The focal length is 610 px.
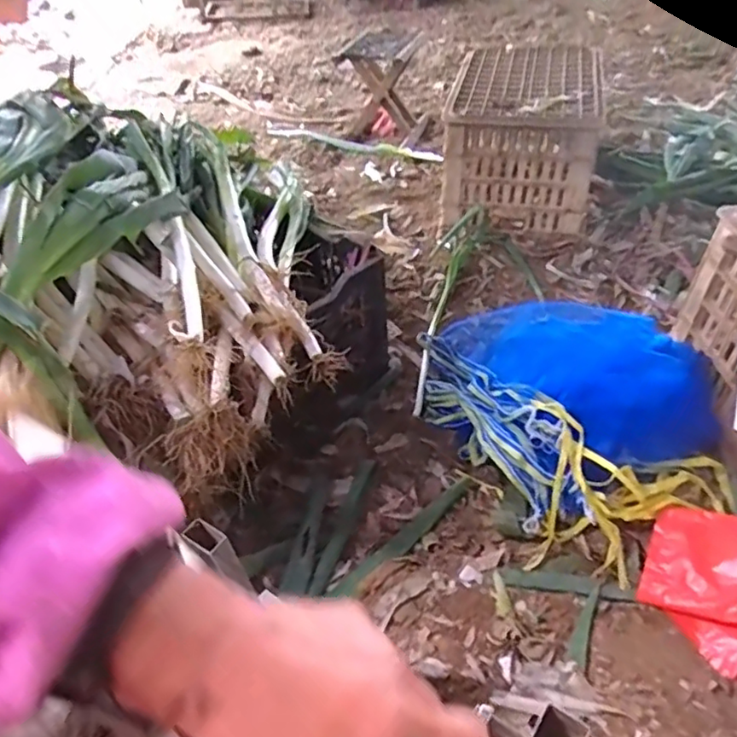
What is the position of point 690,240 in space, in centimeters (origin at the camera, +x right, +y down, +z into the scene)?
(72.0, -28.5, 136.5)

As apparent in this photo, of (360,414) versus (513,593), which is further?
(360,414)

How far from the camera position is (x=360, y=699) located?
23.5 centimetres

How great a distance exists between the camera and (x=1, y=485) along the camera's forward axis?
0.225 meters

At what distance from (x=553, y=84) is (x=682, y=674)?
3.934 ft

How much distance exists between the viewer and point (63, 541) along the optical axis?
22.5 centimetres

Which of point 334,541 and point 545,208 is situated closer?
point 334,541

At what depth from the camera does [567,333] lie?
42.77 inches

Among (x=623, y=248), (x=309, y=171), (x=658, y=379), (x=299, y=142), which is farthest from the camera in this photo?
(x=299, y=142)

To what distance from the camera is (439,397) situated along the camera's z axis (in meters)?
1.055

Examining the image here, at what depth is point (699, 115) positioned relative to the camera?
1.851 metres

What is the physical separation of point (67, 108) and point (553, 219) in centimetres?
99.9

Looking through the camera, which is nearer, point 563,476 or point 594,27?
point 563,476

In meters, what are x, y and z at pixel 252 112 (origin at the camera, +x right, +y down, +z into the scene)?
(-0.404, -0.889, 2.116)

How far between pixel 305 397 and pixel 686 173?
1166 mm

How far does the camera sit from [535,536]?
862 mm

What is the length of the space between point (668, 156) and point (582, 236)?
470mm

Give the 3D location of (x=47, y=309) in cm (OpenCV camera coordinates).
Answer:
(-39.1, -7.2, 74.3)

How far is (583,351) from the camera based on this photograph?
1.024 m

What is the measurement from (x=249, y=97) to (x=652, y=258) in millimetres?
1522

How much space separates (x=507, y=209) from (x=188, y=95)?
1.554 meters

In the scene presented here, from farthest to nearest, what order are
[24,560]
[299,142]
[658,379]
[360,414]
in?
[299,142], [360,414], [658,379], [24,560]

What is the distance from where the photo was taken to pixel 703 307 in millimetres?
1004
